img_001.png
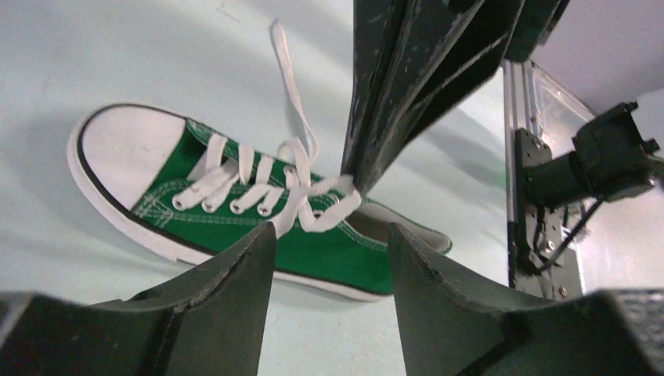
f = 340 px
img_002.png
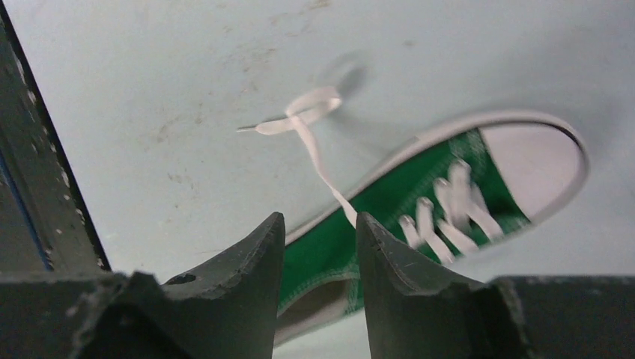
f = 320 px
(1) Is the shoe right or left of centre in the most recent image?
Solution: right
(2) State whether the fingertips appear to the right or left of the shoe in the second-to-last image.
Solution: right
